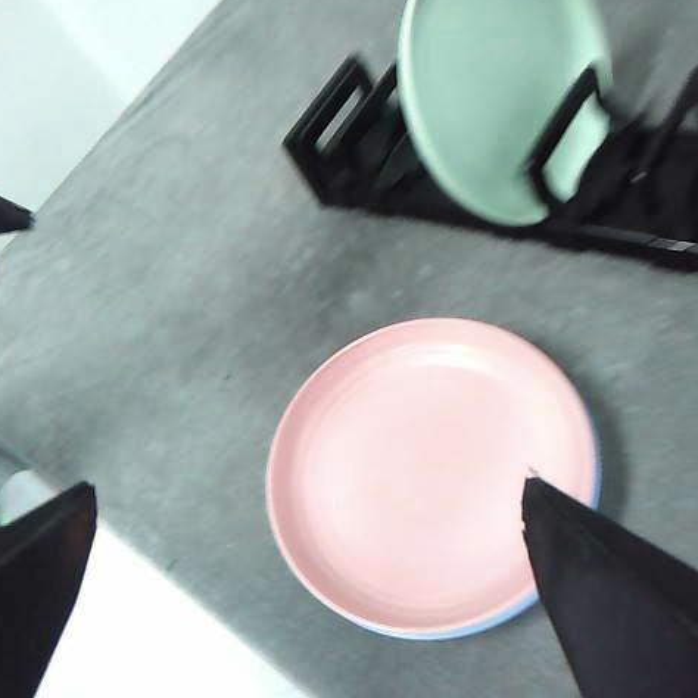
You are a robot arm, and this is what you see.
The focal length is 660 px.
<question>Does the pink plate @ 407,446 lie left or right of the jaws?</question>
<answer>right</answer>
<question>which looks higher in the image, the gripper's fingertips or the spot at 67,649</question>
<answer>the gripper's fingertips</answer>
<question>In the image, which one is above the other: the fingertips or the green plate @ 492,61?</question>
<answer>the green plate @ 492,61</answer>
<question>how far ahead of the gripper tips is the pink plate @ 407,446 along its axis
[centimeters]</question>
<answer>28</answer>
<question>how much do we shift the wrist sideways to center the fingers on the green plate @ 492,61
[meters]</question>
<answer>right 0.13</answer>
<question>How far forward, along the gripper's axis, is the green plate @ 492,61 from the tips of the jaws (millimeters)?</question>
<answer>392</answer>
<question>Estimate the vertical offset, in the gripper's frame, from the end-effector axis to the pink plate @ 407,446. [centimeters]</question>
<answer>down 15</answer>
